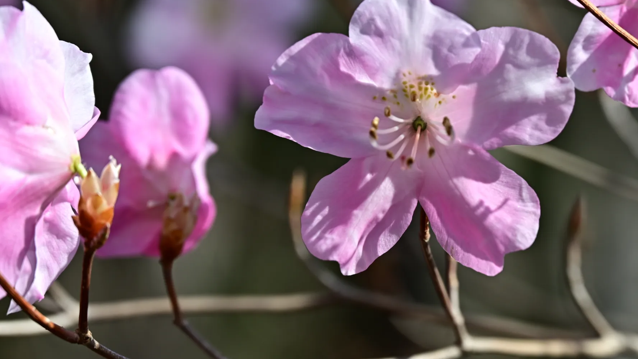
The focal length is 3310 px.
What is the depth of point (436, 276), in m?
0.585
